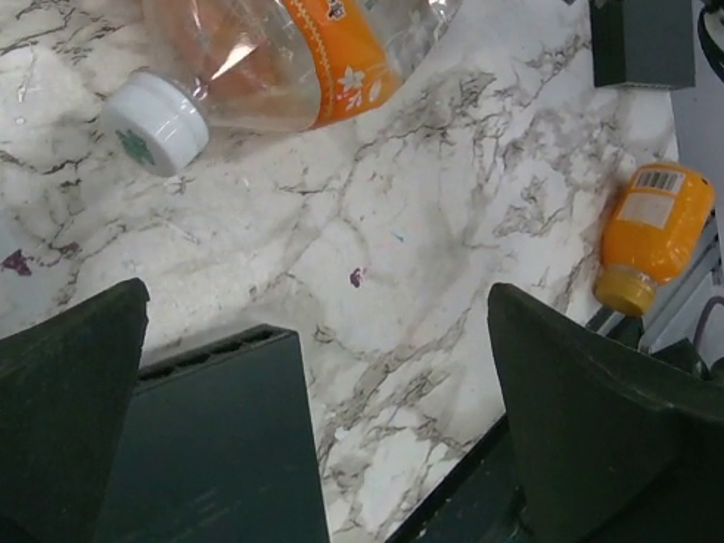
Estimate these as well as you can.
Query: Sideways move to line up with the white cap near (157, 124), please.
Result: 1.7 in to the left.
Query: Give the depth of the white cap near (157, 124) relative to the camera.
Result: 6.2 in.
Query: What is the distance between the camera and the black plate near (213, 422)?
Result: 8.3 in.
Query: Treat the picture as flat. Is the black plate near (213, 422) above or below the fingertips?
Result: Below.
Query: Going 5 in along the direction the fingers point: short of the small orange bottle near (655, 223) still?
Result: Yes.
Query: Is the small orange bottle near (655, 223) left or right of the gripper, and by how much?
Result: 9.6 in to the right.
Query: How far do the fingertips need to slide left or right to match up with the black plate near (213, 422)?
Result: 1.6 in to the left.
